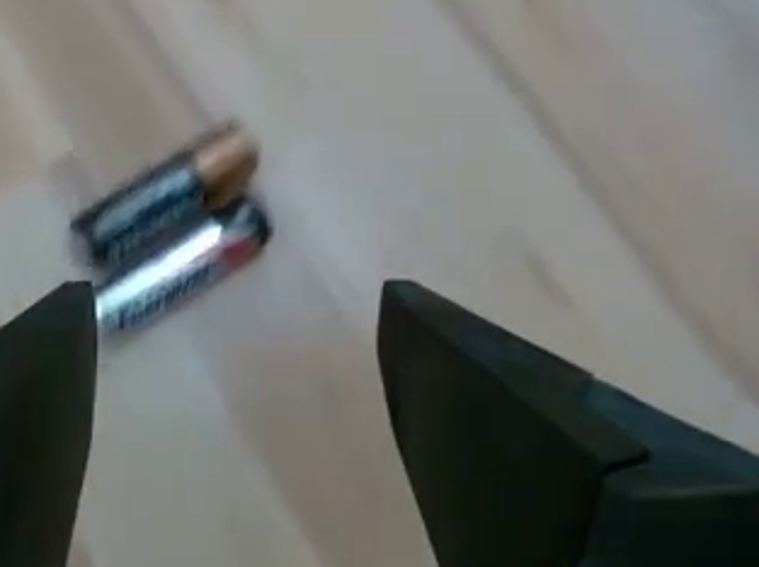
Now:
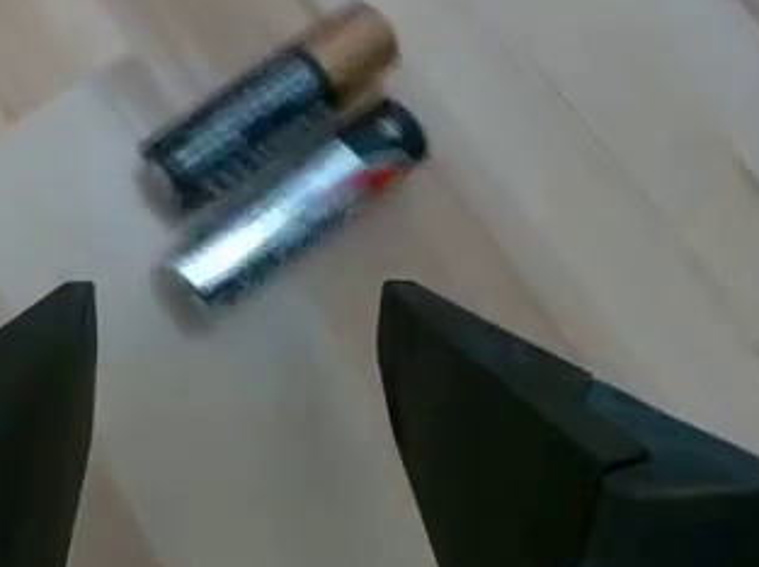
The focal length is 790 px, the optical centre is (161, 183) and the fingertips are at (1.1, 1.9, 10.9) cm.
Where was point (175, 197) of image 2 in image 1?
[92, 257]
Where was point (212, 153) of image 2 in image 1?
[115, 227]
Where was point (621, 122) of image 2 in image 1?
[430, 215]
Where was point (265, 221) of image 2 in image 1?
[155, 276]
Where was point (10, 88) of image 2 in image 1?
out of view
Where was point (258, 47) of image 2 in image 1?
[158, 150]
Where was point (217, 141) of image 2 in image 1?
[119, 219]
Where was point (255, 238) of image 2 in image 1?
[147, 289]
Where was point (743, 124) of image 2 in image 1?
[530, 222]
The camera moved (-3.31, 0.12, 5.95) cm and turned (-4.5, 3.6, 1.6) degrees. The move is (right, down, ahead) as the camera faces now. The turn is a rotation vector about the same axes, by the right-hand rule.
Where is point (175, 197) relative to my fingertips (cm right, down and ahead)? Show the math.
Same point in image 1: (92, 257)
Lens distortion: small
Without the rotation = (92, 257) rotated by (4.5, -3.6, -1.6) degrees = (43, 198)
Parallax in x = 43 - 175 = -132 px
Pixels from centre = 43 - 161 = -118 px
Depth = (focal length × move right - pixels from centre × move ahead) / parallax = (790 × (-3.31) - (-118) × 5.95) / (-132) = (-2614.9 - (-702.1)) / (-132) = -1912.8 / (-132) = 14.5 cm
Right of the camera = (x - centre x) × depth / focal length = (175 - 161) × 14.5 / 790 = 0.3 cm
Down from the camera = (y - centre y) × depth / focal length = (197 - 183) × 14.5 / 790 = 0.3 cm
From the fingertips = (right, down, depth) - fingertips = (0.3, 0.3, 14.5) - (1.1, 1.9, 10.9) = (-0.8, -1.6, 3.6) cm
Between the fingers? no
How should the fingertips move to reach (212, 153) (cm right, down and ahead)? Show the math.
Same point in image 1: (115, 227)
Lens distortion: small
Without the rotation = (115, 227) rotated by (4.5, -3.6, -1.6) degrees = (65, 167)
Parallax in x = 65 - 212 = -147 px
Pixels from centre = 65 - 161 = -96 px
Depth = (focal length × move right - pixels from centre × move ahead) / parallax = (790 × (-3.31) - (-96) × 5.95) / (-147) = (-2614.9 - (-571.2)) / (-147) = -2043.7 / (-147) = 13.9 cm
Right of the camera = (x - centre x) × depth / focal length = (212 - 161) × 13.9 / 790 = 0.9 cm
Down from the camera = (y - centre y) × depth / focal length = (153 - 183) × 13.9 / 790 = -0.5 cm
From the fingertips = (right, down, depth) - fingertips = (0.9, -0.5, 13.9) - (1.1, 1.9, 10.9) = (-0.2, -2.4, 3.0) cm
Between the fingers? no
